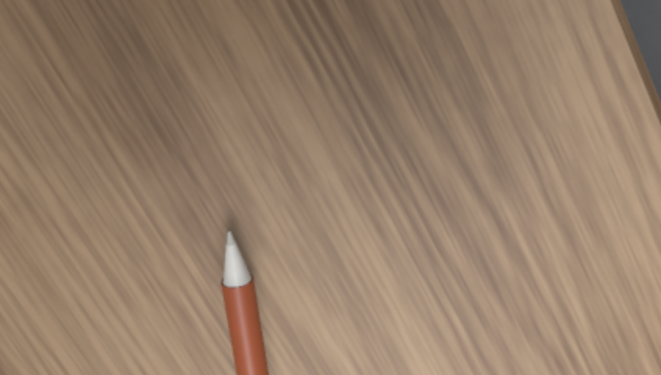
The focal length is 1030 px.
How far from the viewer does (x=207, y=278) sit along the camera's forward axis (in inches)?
9.37

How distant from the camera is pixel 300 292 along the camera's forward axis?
238 millimetres

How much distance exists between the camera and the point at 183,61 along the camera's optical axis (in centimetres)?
21.8

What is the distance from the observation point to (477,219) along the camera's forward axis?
229 mm

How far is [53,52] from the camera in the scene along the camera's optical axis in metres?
0.219

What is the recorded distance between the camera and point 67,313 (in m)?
0.243

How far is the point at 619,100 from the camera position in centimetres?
21.6

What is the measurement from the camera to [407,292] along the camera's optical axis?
0.237 metres

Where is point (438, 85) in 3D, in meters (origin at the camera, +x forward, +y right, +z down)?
(0.217, 0.023, -0.022)

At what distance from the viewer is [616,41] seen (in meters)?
0.211
